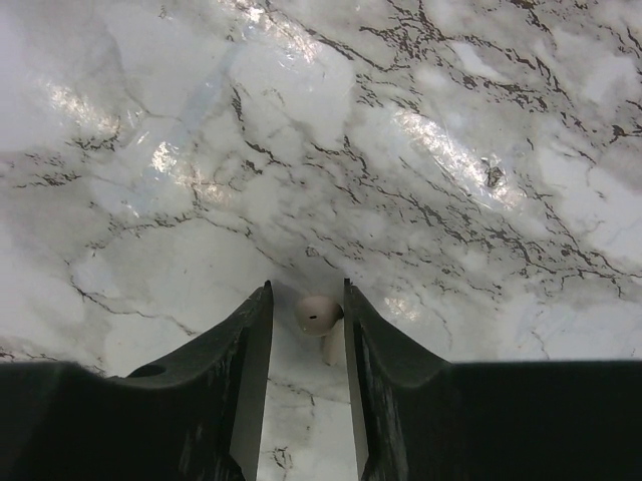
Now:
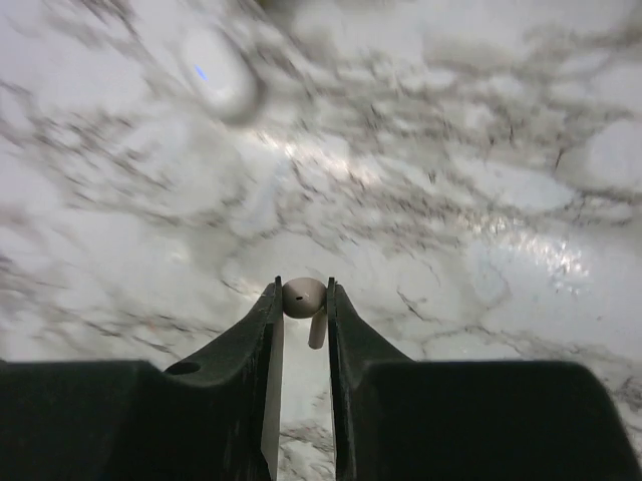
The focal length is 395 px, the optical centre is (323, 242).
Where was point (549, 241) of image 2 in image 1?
[634, 313]
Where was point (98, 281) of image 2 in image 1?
out of view
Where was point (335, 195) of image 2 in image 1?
[309, 173]
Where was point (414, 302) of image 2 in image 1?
hidden
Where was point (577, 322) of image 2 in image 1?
hidden
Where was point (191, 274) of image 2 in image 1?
[11, 264]
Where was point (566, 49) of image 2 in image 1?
out of view
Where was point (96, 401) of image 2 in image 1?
on the gripper
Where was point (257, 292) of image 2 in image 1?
[142, 314]
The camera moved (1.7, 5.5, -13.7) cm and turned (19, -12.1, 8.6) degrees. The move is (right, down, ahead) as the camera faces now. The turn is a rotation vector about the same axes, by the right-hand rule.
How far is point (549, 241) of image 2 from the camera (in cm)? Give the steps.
Same point in image 1: (634, 313)
Lens distortion: small
Without the rotation = (634, 313) rotated by (-19, 12.1, -8.6) degrees = (877, 424)
Disparity in x = 877 - 549 = 328 px
Pixels from centre = 877 - 323 = 554 px
Depth = (focal length · move right - pixels from centre · move ahead) / disparity = (395 · 1.7 - 554 · (-13.7)) / 328 = (671.5 - (-7589.8)) / 328 = 8261.3 / 328 = 25.2 cm
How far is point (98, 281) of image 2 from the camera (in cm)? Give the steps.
Same point in image 1: out of view, so can't triangulate
Depth by eye ≈ 31.6 cm
